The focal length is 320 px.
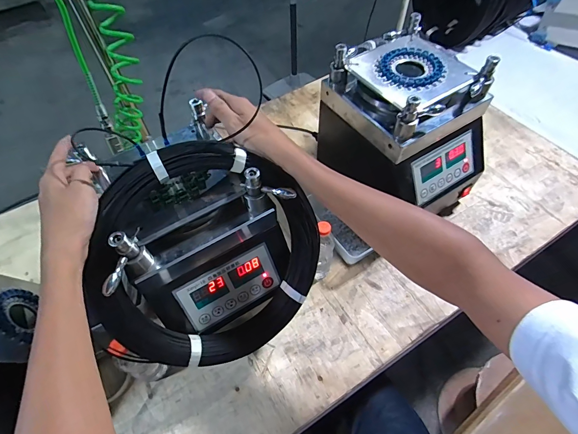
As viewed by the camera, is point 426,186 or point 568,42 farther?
point 568,42

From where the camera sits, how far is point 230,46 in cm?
245.5

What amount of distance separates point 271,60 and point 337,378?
2358 mm

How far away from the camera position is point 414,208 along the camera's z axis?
358 mm

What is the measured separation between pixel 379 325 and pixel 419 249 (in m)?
0.30

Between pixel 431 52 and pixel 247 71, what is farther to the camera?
pixel 247 71

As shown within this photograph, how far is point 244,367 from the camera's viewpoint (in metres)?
0.55

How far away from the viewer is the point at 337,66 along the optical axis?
59.0 cm

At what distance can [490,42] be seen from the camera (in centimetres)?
118.4

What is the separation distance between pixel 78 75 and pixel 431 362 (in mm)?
2707

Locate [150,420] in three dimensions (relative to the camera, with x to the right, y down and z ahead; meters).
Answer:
(-0.231, 0.339, 0.507)

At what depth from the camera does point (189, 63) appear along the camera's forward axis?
2422 mm

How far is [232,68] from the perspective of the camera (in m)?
2.51

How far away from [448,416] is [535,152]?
0.94 meters

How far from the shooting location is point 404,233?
342 mm

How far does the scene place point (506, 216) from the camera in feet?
2.34

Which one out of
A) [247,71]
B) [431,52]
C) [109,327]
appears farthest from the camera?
[247,71]

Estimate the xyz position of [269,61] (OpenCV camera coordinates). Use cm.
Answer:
(-14.8, -113.1, 240.9)

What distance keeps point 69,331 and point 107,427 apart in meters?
0.09

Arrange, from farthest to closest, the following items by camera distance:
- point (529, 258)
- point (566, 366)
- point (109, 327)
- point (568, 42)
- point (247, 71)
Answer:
point (247, 71), point (568, 42), point (529, 258), point (109, 327), point (566, 366)

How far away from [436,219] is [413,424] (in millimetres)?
461

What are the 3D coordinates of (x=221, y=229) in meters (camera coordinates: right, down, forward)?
(-0.094, 0.018, 0.439)

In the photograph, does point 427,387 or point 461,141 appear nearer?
point 461,141
